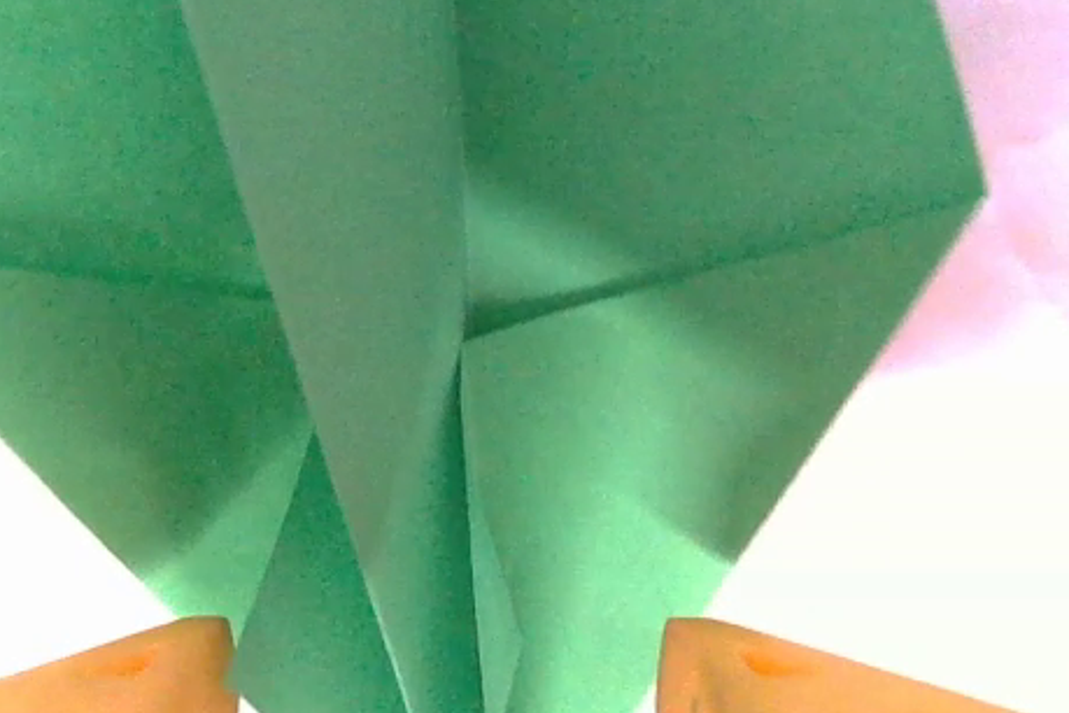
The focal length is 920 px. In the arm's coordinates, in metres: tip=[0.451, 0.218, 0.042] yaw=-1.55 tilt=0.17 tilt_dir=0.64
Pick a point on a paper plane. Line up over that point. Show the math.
Paper plane: at (629, 99)
Going straight down, the gripper lands at: (450, 656)
Error right in the image ≈ 0.015 m
Error up in the image ≈ 0.056 m
Image right, in the arm's axes = (cos(yaw), sin(yaw)) = (cos(-1.55), sin(-1.55)) = (0.021, -1.000)
Image up, in the arm's axes = (-sin(yaw), cos(yaw)) = (1.000, 0.021)
Move = error right · image right + error up · image up = 0.015 · (0.021, -1.000) + 0.056 · (1.000, 0.021) = (0.056, -0.014) m
Goal = tip + move = (0.451, 0.218) + (0.056, -0.014) = (0.507, 0.204) m
Length of the move = √(0.056² + (-0.014)²) = 0.058 m
Lined up already (within 0.02 m)? 0.058 ≥ 0.02, so no
